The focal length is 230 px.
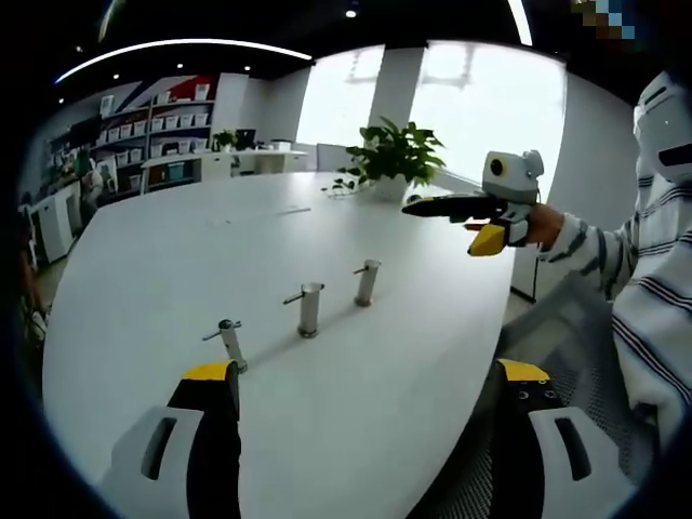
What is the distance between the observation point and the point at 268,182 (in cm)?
92.9

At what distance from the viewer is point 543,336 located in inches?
9.55

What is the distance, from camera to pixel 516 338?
0.956ft

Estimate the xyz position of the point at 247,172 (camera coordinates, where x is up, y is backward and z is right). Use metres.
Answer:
(1.791, -3.769, -2.209)

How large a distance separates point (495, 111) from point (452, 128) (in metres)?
0.557

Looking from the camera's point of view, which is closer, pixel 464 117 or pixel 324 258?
pixel 324 258

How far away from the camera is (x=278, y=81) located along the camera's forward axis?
11.970ft

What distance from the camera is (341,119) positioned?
10.015ft

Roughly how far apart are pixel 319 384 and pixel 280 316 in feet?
0.349

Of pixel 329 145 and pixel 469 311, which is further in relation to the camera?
pixel 329 145

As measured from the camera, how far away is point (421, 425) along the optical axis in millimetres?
173

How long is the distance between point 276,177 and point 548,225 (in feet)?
3.663

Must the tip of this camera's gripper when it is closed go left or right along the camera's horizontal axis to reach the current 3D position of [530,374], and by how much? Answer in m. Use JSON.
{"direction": "right", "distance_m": 0.073}

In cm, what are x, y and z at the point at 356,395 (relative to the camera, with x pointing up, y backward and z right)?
(-12.6, -19.7, -0.5)

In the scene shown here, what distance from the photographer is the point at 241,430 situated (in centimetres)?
13.6

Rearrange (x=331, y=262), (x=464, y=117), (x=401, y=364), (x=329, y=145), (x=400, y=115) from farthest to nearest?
(x=400, y=115) → (x=464, y=117) → (x=329, y=145) → (x=331, y=262) → (x=401, y=364)

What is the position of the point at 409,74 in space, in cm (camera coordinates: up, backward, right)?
(237.0, -205.8, 59.3)

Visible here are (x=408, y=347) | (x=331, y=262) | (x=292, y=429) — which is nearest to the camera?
(x=292, y=429)

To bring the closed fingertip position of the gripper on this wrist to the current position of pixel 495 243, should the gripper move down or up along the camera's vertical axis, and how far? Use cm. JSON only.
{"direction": "up", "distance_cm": 8.2}

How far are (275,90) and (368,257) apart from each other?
5533 millimetres

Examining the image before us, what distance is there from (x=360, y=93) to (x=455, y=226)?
10.040 ft

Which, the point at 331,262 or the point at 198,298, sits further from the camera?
the point at 331,262

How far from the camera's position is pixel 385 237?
1.839 ft

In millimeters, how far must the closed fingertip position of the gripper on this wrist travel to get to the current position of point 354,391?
106

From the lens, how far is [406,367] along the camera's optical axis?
0.237 metres

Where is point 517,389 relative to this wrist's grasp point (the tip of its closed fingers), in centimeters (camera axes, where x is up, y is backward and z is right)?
(0.9, 5.0, 5.9)

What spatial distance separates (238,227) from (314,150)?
3645mm
